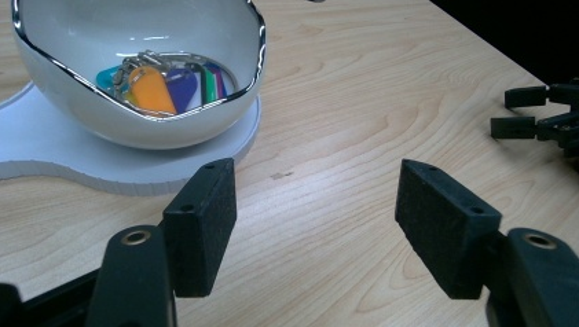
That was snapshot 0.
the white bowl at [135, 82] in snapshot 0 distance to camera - 19.3cm
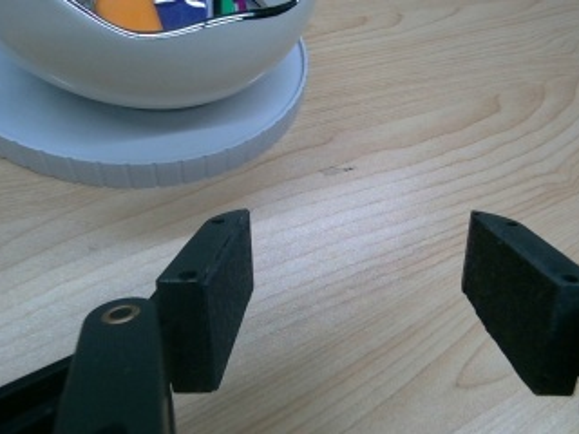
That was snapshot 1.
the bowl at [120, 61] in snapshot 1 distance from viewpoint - 12.4cm
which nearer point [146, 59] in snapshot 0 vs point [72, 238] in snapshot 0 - point [72, 238] in snapshot 0
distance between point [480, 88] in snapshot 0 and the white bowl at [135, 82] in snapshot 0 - 41.3cm
